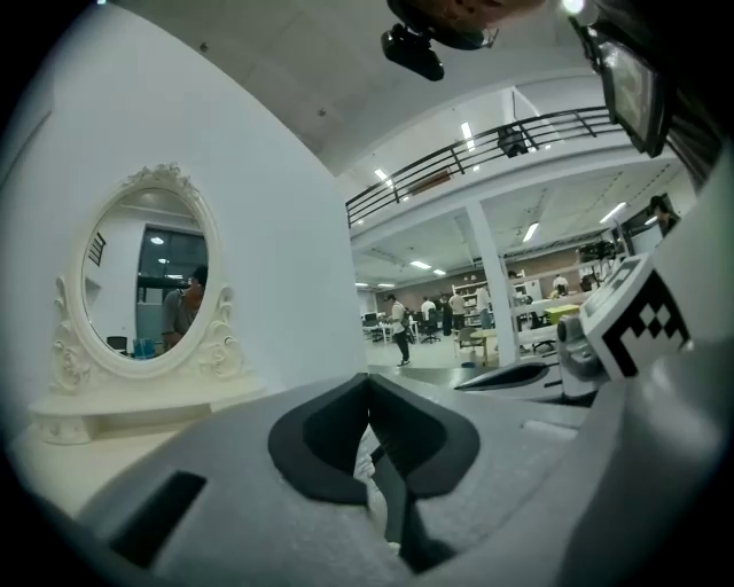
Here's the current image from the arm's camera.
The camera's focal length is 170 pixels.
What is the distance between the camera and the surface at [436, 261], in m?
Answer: It's roughly 5.560 m from the lens.
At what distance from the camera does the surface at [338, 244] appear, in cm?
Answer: 110.5 cm from the camera.
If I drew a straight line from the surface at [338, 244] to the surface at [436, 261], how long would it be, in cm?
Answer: The distance is about 516.7 cm.
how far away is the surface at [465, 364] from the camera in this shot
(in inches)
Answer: 100.5 in.
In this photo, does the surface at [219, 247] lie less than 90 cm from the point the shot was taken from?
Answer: yep
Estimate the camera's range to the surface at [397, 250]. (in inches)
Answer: Looks like 179.6 in.
